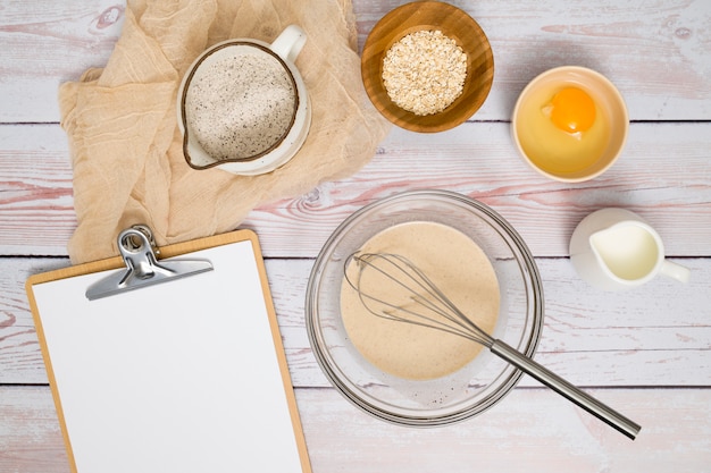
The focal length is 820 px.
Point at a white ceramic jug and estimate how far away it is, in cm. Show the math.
Position in the image: (299, 112)
Edges: (217, 166), (290, 25)
Span in pixels = sqrt((290 - 217)^2 + (166 - 25)^2) = 159 px
Physical span ≈ 13.9 cm
Depth = focal length * physical span / span in pixels = 820 * 13.9 / 159 = 71.7 cm
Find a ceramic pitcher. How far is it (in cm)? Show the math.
Position in the image: (620, 251)
Edges: (571, 237), (688, 271)
Span in pixels = sqrt((688 - 571)^2 + (271 - 237)^2) = 122 px
Physical span ≈ 10.9 cm
Depth = focal length * physical span / span in pixels = 820 * 10.9 / 122 = 73.3 cm
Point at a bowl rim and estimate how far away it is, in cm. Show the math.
Position in the image: (459, 412)
Edges: (316, 360), (536, 267)
Span in pixels = sqrt((536 - 316)^2 + (360 - 267)^2) = 239 px
Physical span ≈ 22.0 cm
Depth = focal length * physical span / span in pixels = 820 * 22.0 / 239 = 75.5 cm
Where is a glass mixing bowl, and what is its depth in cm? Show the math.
Position in the image: (462, 381)
Edges: (349, 399), (505, 222)
Span in pixels = sqrt((505 - 349)^2 + (399 - 222)^2) = 236 px
Physical span ≈ 22.0 cm
Depth = focal length * physical span / span in pixels = 820 * 22.0 / 236 = 76.4 cm
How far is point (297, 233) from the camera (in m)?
0.783
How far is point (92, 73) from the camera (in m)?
0.777
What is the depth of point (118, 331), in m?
0.784
